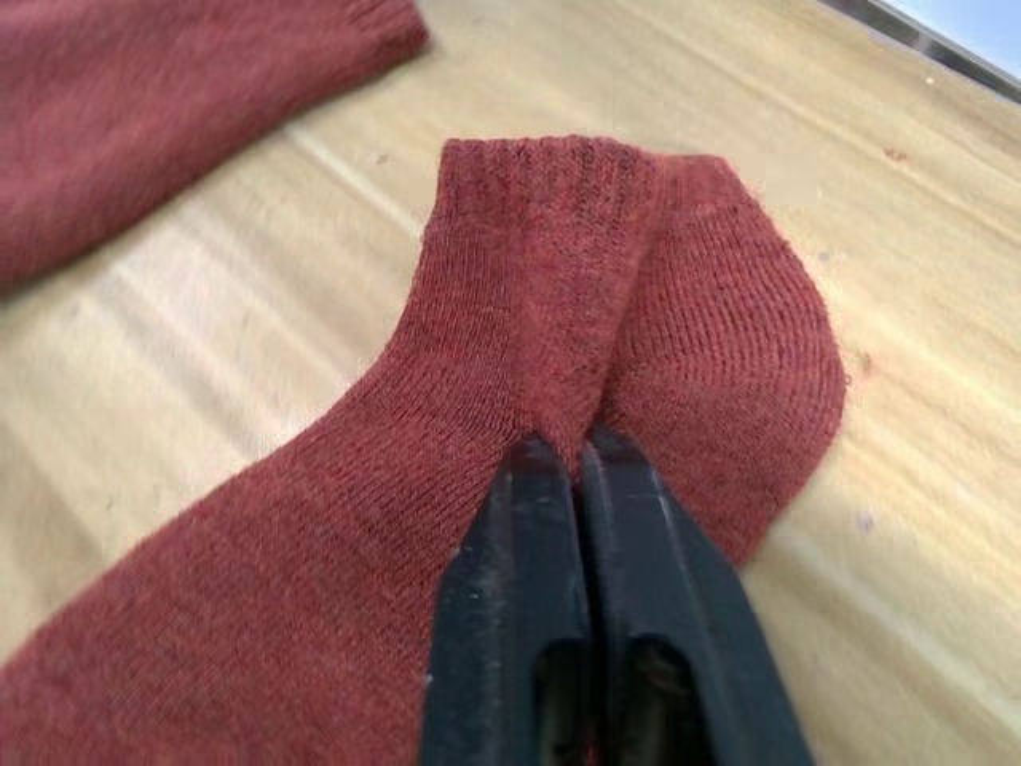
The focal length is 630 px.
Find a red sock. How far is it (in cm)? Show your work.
Pixel: (725, 383)
Edges: (621, 334), (844, 389)
Size in pixels = sqrt((844 - 621)^2 + (389 - 334)^2) = 230 px
Physical size ≈ 4.0 cm
Depth = focal length * physical size / size in pixels = 630 * 4.0 / 230 = 11.0 cm
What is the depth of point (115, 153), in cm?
14.3
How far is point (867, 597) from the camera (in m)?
0.105
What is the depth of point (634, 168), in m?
0.120
